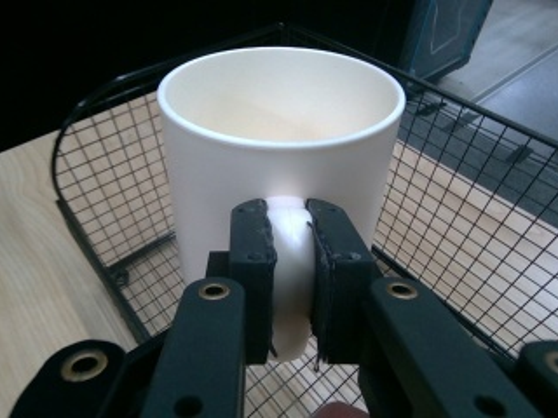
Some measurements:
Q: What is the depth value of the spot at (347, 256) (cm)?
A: About 7.4 cm
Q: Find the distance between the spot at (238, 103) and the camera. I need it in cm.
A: About 17.2 cm
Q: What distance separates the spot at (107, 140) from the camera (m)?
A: About 0.453 m
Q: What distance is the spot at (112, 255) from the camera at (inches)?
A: About 13.3 in
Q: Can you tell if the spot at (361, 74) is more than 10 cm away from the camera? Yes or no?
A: Yes
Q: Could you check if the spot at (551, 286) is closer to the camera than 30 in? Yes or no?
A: Yes
